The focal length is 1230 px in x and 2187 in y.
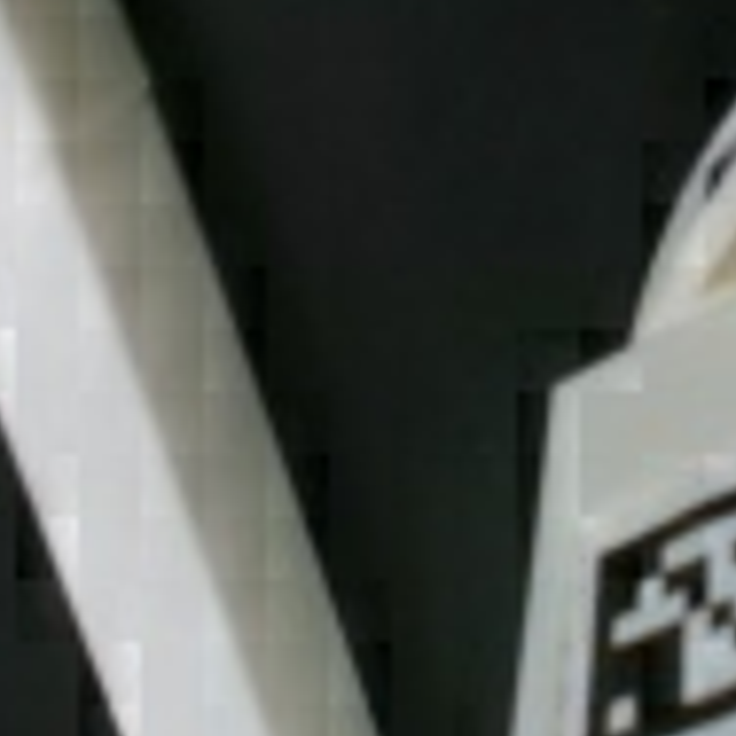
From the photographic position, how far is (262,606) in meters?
0.18

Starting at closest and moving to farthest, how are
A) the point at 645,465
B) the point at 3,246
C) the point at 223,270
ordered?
the point at 645,465, the point at 3,246, the point at 223,270

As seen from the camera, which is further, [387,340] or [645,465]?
[387,340]

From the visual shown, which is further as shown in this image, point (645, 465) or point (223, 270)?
point (223, 270)

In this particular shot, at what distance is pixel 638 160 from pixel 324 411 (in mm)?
54

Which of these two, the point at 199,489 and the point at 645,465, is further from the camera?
the point at 199,489

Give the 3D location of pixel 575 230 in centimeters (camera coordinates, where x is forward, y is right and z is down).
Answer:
(18.3, 3.1, -1.2)

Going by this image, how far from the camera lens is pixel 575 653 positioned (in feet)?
0.40

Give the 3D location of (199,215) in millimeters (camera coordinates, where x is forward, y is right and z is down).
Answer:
(199, -26, -13)

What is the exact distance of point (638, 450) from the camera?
134 millimetres

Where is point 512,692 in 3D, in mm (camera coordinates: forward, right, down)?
(197, 23, 30)

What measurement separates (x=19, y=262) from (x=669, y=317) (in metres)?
0.09

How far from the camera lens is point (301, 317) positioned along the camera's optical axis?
7.77 inches

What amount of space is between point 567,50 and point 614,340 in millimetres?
25

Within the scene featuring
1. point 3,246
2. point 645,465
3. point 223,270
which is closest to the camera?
point 645,465

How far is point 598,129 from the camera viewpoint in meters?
0.18

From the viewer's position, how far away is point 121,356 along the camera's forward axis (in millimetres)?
172

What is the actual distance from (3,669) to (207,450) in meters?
0.06

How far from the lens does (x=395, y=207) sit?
0.19 m

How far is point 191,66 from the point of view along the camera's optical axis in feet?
0.64

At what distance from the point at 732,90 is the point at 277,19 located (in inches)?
2.66

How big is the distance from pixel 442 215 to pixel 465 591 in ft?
0.11

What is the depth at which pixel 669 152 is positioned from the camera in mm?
178
